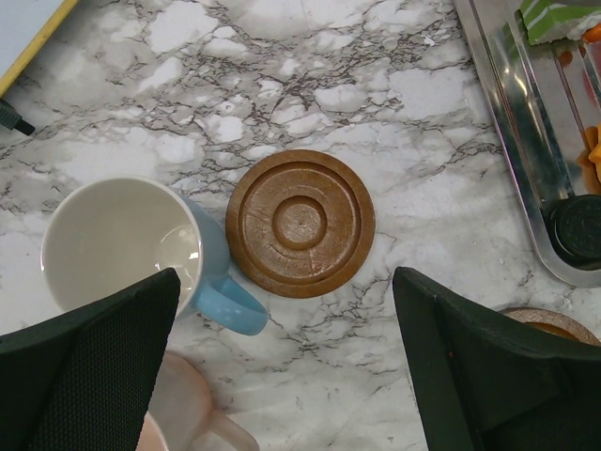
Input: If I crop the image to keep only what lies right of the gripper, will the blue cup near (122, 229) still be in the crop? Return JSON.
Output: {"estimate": "no"}
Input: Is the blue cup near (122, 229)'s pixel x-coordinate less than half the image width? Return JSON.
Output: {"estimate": "yes"}
